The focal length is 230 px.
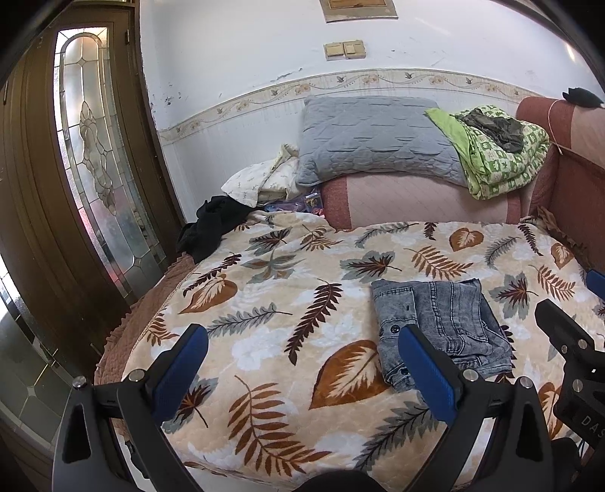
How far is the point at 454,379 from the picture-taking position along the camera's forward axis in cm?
6.3

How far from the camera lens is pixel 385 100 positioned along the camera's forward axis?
703 millimetres

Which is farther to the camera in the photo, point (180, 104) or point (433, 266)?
point (180, 104)

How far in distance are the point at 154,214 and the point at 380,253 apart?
1.111 metres

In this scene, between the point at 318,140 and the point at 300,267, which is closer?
the point at 300,267

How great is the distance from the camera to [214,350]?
41.0 cm

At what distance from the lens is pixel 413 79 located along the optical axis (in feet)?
2.211

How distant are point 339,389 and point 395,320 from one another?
0.453 ft

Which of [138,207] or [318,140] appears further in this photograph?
[138,207]

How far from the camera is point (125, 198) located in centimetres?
85.0

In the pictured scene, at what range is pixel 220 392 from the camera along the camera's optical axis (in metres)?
0.329

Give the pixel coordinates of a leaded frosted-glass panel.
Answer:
[95, 151]

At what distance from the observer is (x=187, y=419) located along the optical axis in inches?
11.27

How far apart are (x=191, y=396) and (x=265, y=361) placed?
6.01 inches

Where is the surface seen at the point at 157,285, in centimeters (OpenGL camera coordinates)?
(-45.7, -7.9, -63.3)

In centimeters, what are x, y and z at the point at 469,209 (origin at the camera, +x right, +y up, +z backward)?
(58.4, 17.5, -63.8)

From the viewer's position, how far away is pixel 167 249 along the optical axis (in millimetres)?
1139

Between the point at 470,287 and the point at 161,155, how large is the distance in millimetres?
1424
